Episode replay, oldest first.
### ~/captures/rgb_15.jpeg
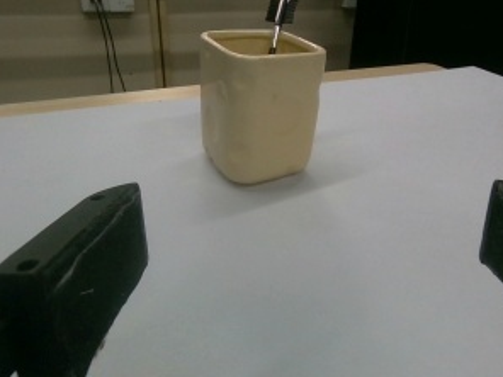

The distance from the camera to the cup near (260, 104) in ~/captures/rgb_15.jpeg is 27 centimeters.
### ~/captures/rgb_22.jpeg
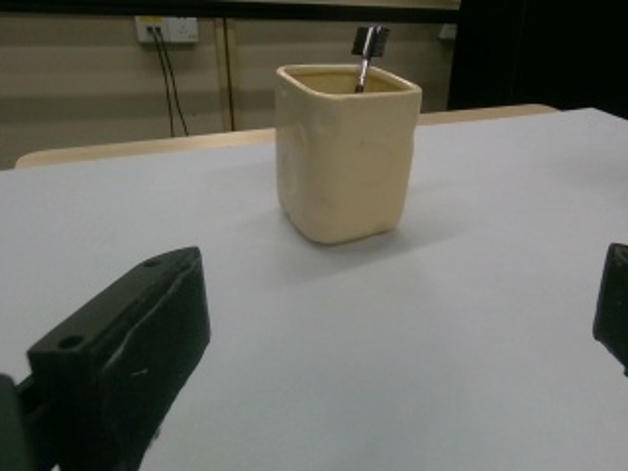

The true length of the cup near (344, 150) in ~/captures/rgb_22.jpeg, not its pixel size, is 13 centimeters.
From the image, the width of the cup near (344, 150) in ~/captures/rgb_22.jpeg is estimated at 9 centimeters.
